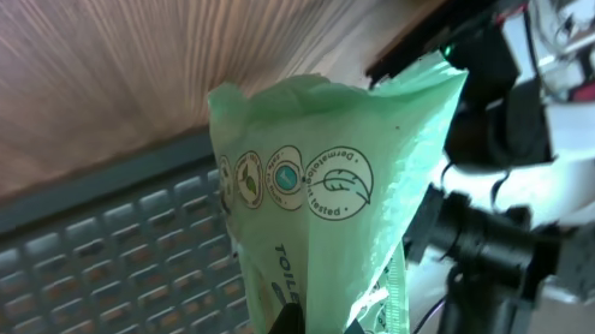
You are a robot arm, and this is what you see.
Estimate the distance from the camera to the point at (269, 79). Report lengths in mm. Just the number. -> 358
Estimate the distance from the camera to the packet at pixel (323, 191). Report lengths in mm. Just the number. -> 86
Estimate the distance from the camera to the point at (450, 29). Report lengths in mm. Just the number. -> 346
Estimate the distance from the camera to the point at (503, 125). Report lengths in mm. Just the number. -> 326
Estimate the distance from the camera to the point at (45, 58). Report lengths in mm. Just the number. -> 184
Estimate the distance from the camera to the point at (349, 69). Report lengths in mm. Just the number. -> 442
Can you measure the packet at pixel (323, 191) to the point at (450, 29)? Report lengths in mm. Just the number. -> 319
